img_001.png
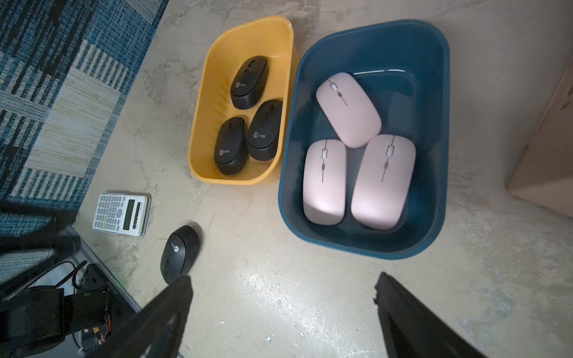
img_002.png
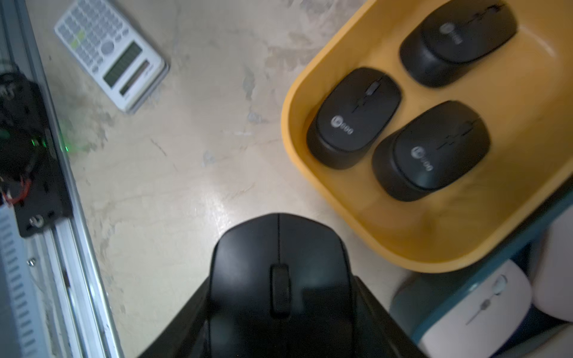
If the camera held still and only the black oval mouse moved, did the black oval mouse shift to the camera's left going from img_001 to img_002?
no
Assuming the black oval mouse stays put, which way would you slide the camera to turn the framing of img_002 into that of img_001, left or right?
right
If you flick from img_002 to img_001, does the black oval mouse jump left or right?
left
